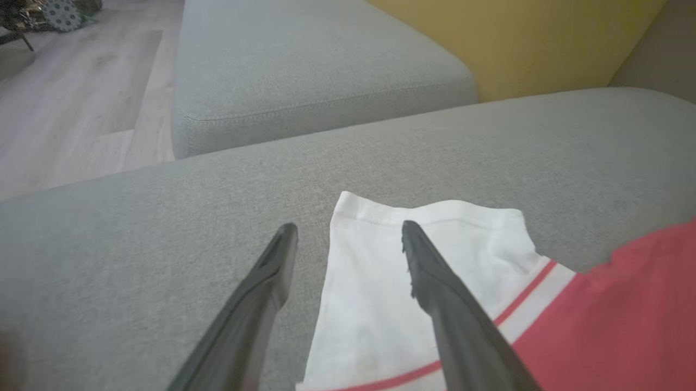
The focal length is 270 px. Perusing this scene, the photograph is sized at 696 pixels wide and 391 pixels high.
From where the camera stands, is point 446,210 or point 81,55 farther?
point 81,55

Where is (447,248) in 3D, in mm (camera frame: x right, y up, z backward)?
(66, -27, -174)

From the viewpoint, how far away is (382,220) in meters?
0.194

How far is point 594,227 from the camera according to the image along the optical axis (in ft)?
0.641

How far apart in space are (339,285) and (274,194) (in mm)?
99

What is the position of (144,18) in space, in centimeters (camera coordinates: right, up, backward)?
(-145.3, 135.6, -181.2)

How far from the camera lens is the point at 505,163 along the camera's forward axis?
9.66 inches

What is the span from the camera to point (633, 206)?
211mm

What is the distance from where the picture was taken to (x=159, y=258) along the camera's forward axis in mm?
177

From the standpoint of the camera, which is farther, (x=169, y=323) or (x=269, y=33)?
(x=269, y=33)

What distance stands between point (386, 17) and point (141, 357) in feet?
2.609

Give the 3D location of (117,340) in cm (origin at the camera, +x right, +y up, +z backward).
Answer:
(-12.8, -7.4, -14.2)

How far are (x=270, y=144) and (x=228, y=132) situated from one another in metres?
0.138

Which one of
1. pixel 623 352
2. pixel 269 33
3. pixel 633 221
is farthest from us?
pixel 269 33

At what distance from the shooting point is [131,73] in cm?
121.4

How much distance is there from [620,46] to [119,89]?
5.433 ft

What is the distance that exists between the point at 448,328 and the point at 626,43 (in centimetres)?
77.0

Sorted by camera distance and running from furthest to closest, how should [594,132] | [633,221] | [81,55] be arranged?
1. [81,55]
2. [594,132]
3. [633,221]

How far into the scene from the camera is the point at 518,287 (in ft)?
0.506

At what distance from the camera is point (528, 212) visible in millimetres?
205

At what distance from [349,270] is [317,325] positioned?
37 millimetres

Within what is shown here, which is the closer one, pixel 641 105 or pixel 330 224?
pixel 330 224

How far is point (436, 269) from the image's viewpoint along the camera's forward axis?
0.081 m
